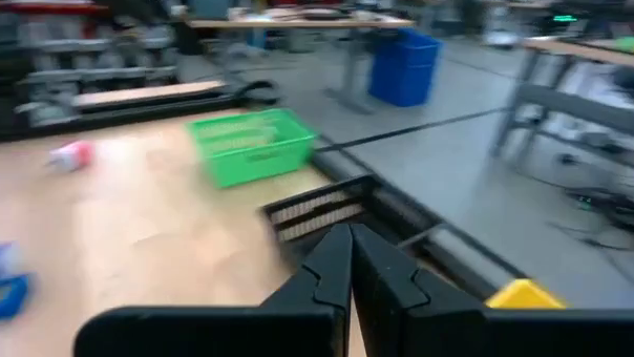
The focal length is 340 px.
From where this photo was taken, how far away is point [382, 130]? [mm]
Roughly 2744 millimetres.

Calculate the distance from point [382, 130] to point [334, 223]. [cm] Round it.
Somewhere around 244 centimetres.

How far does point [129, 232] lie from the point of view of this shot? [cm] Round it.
I'd say 37 centimetres.

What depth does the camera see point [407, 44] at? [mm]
It's roughly 2994 millimetres from the lens.

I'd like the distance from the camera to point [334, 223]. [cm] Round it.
39 centimetres, roughly.

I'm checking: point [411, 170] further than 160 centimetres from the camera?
yes

